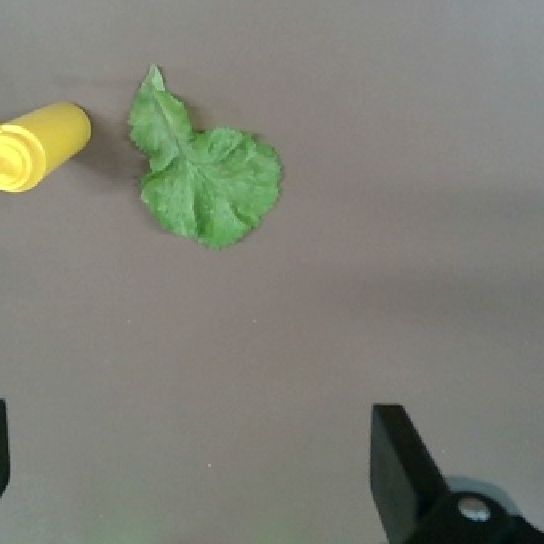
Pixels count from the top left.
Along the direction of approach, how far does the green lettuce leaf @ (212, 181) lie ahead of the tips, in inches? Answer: 15.6 in
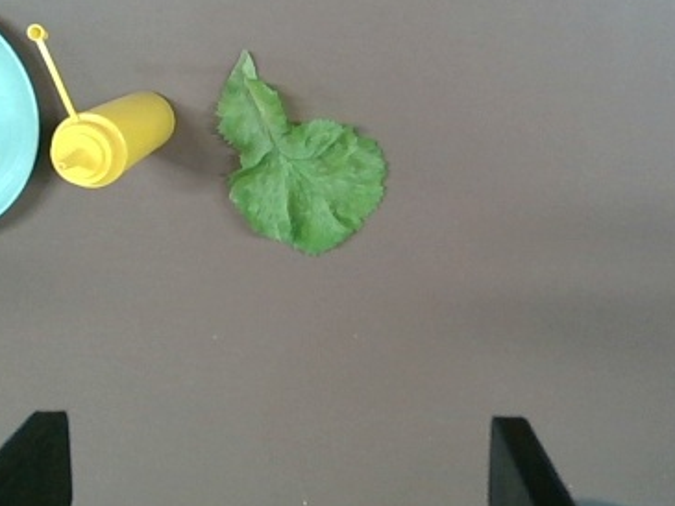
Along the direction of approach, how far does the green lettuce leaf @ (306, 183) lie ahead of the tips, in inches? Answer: 16.4 in
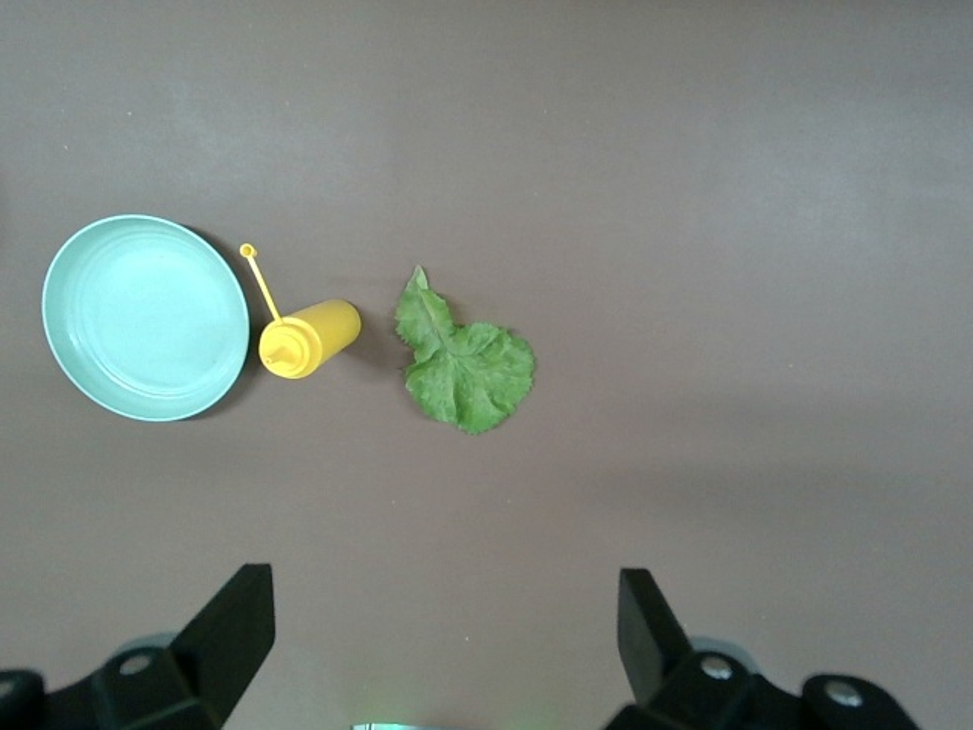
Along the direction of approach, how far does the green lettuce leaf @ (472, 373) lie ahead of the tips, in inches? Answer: 16.3 in
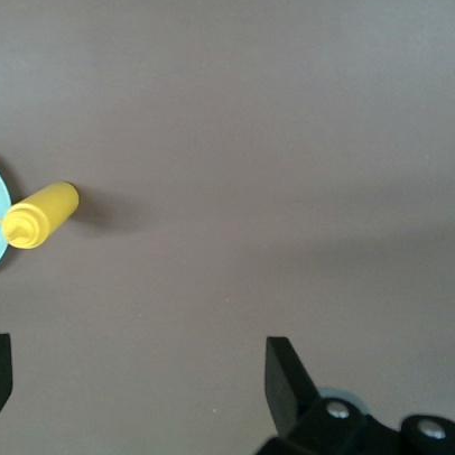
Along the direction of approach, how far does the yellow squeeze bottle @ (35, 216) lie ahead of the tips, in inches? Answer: 10.3 in
